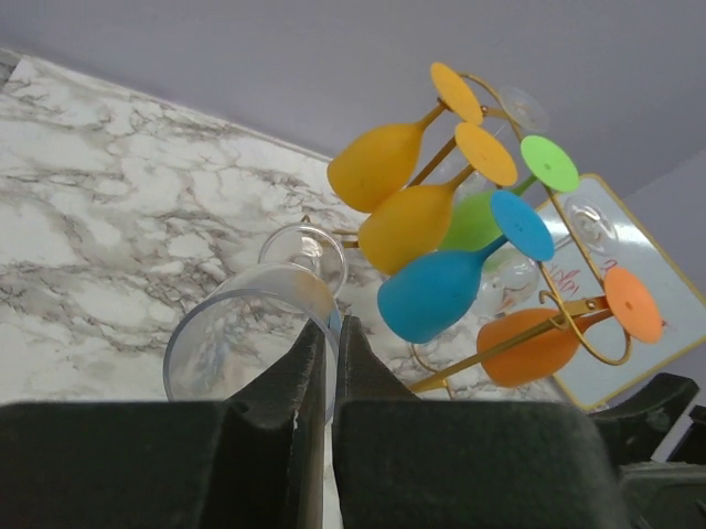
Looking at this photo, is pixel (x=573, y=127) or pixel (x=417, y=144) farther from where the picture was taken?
Pixel (x=573, y=127).
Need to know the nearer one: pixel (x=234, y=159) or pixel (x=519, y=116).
Pixel (x=519, y=116).
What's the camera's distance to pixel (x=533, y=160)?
445 mm.
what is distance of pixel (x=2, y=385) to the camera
414 mm.
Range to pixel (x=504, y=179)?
394 mm.
